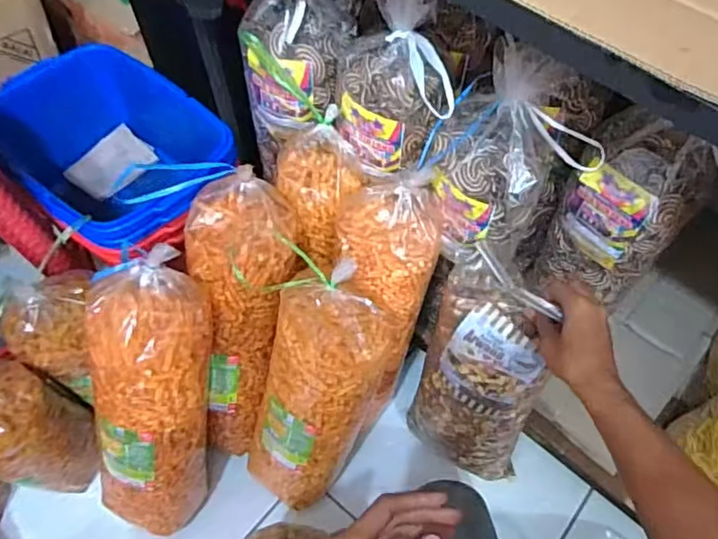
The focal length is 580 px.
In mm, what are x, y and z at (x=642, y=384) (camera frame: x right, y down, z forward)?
(534, 215, 1048)

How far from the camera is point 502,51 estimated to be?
1.971 feet

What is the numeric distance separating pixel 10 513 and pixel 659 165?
3.727 feet

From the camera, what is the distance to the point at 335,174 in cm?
84.5

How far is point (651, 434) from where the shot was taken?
1.716 feet

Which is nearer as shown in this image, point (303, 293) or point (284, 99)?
point (303, 293)

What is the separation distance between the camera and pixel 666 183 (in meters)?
0.707

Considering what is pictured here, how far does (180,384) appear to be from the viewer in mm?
757

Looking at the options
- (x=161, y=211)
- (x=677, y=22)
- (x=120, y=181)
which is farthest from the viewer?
(x=120, y=181)

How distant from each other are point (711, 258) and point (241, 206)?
93.9cm

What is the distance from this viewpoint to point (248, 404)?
928mm

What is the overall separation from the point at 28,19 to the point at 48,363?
0.628 metres

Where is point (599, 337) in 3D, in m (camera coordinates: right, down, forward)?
(0.260, 0.074, 0.604)

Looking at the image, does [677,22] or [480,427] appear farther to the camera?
[480,427]

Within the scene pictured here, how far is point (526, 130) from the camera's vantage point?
676 millimetres

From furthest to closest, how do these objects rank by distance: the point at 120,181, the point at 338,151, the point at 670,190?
1. the point at 120,181
2. the point at 338,151
3. the point at 670,190

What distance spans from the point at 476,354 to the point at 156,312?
402 mm

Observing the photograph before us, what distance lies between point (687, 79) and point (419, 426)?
2.273ft

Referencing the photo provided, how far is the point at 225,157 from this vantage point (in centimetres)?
104.4

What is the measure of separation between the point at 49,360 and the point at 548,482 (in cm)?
81.6

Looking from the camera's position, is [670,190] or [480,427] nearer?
[670,190]

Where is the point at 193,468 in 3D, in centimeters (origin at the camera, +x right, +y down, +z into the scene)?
(-24.2, 29.5, 88.1)

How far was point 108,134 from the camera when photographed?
125.8 cm
